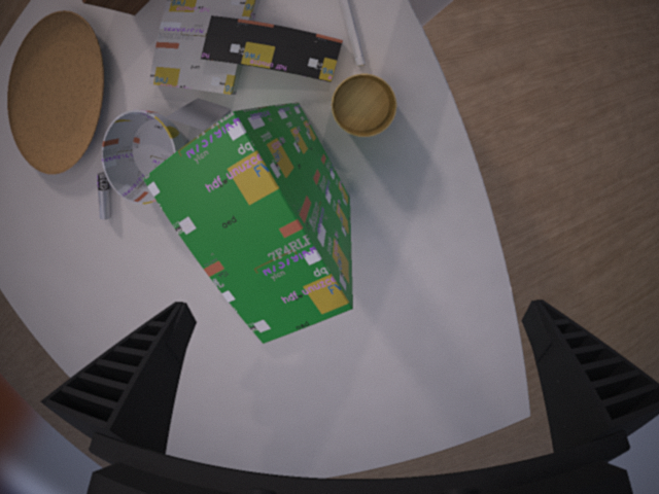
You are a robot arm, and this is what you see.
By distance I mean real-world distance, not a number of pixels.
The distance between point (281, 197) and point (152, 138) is 11.7 inches.
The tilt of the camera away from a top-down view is 26°.
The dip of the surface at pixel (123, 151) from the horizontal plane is 69°.
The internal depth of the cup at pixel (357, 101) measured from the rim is 1.8 inches.
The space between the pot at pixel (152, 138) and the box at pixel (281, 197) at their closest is 2.8 inches.
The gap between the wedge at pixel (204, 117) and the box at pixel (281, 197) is 1.1 inches.
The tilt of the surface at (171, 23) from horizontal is 0°.
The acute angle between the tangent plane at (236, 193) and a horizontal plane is 0°.
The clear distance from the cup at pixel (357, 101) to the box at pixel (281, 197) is 1.1 inches.
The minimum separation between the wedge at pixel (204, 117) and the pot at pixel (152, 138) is 0.6 inches.
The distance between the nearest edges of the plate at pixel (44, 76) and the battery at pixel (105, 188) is 1.4 inches.
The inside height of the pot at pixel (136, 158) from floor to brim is 1.8 inches.
